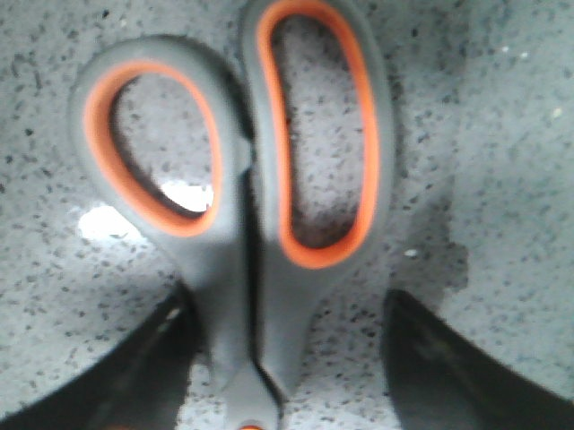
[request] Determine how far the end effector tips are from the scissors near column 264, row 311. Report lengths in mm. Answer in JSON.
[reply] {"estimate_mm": 9}
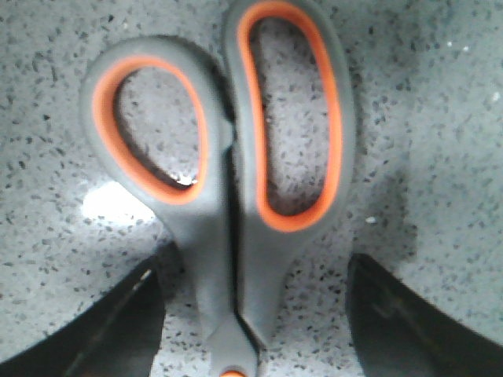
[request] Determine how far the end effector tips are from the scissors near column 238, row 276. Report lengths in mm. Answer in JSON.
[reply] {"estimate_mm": 6}
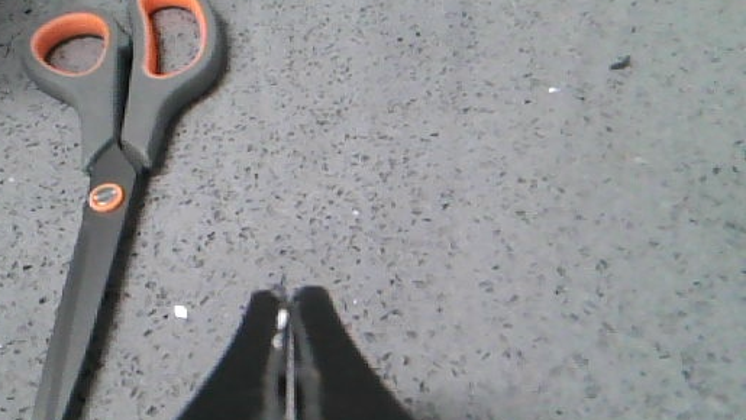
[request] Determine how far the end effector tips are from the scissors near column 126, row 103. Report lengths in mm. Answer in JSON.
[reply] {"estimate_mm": 160}
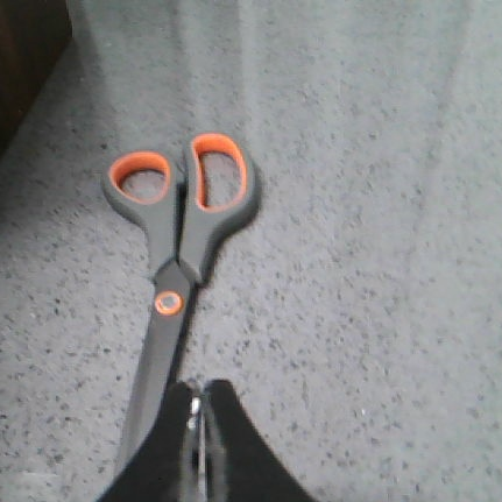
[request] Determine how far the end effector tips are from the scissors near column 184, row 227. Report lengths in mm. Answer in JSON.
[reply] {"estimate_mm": 152}
